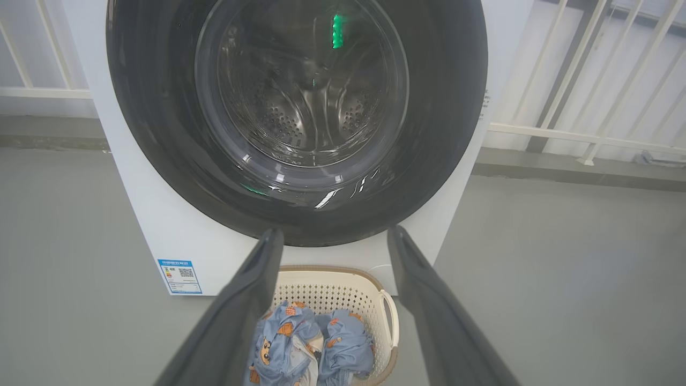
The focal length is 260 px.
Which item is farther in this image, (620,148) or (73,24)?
(620,148)

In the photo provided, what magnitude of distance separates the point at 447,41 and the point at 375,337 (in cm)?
49.0

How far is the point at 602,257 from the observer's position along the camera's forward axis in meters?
0.83

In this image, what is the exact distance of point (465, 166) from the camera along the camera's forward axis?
0.46 metres

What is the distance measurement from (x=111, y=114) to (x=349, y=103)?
1.139ft

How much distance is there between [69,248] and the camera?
0.66 meters

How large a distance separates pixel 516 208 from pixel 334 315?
0.90 m

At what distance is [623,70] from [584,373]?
1.30 meters

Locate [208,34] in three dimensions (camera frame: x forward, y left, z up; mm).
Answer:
(326, 169, 195)

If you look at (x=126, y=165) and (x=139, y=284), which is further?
(x=139, y=284)

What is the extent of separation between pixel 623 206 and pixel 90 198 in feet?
6.91

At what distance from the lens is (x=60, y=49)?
94.3 cm

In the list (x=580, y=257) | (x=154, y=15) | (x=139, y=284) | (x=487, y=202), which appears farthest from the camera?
(x=487, y=202)

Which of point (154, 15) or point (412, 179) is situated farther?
point (412, 179)

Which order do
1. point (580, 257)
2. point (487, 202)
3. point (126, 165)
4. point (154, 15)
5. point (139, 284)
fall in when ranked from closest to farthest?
1. point (154, 15)
2. point (126, 165)
3. point (139, 284)
4. point (580, 257)
5. point (487, 202)

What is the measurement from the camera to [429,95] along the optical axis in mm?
357

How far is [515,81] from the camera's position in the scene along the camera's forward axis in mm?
1173

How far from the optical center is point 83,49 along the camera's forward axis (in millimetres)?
313

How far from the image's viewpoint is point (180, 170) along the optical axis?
0.39 m

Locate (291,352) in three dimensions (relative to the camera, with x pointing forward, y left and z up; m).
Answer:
(0.429, 0.084, -0.267)

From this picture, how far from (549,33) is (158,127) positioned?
1434mm

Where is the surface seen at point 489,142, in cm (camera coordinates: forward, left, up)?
(141.6, -78.5, 24.8)

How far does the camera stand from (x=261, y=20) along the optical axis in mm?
336
